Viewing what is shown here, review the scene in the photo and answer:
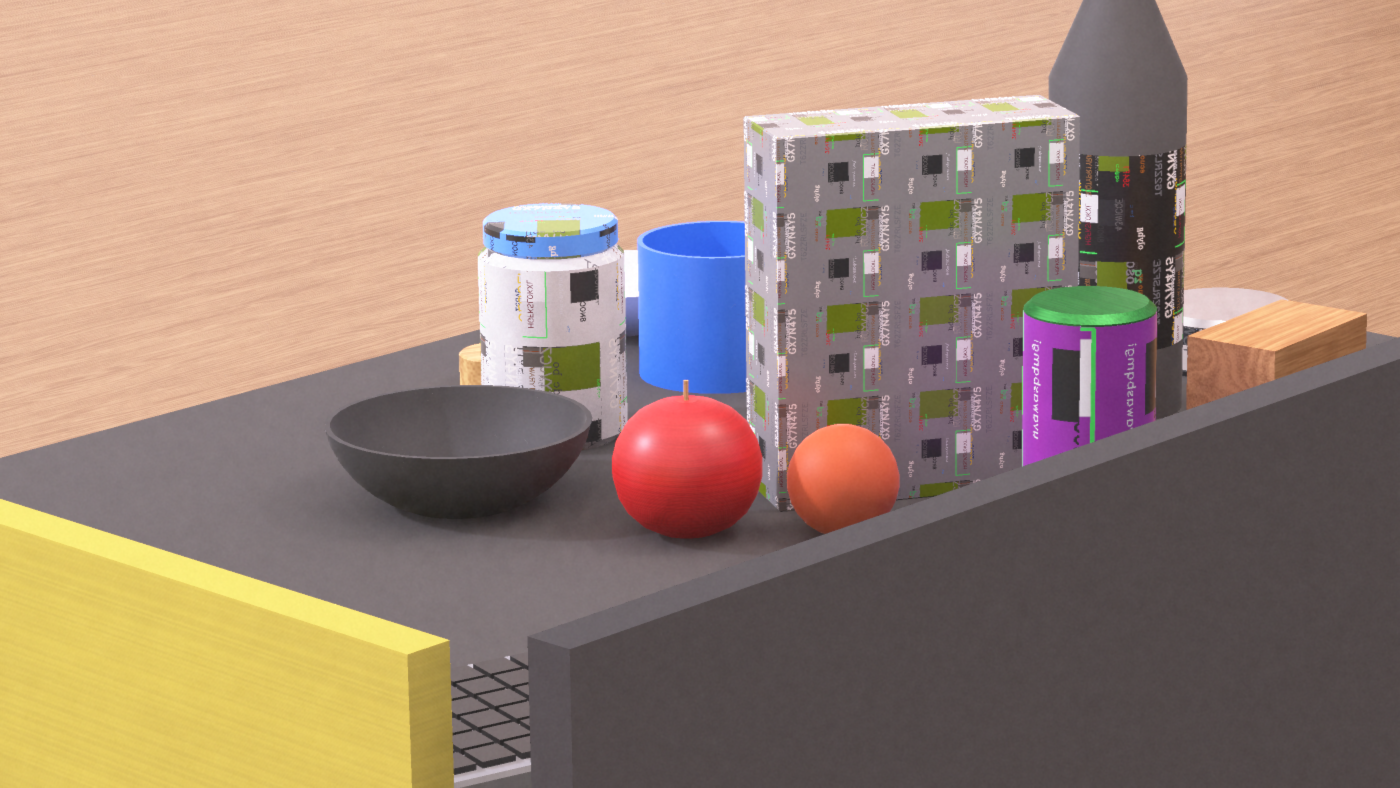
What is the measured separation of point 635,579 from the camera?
2020 millimetres

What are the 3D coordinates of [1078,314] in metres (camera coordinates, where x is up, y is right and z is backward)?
(0.039, 0.185, -2.019)

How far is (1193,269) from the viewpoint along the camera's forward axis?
17.564 ft

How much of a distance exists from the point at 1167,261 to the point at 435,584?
1.588ft

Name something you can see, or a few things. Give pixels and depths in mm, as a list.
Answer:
- box (903, 277): 2108 mm
- ball (842, 477): 2049 mm

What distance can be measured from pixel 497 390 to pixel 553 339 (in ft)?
0.14

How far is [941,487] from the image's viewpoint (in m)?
2.15

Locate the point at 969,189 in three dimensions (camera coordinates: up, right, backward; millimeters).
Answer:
(104, 137, -2106)

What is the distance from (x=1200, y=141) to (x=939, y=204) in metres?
4.06

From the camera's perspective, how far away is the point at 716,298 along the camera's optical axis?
91.62 inches

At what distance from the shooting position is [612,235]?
87.42 inches

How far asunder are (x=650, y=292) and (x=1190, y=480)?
77.3 centimetres

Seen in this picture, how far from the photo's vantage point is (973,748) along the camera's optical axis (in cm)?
154.0

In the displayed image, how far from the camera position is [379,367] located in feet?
7.89

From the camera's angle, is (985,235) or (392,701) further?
(985,235)

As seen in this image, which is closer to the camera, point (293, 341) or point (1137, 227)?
point (1137, 227)

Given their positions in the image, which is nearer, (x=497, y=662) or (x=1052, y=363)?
(x=497, y=662)

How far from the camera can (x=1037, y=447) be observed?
6.714ft
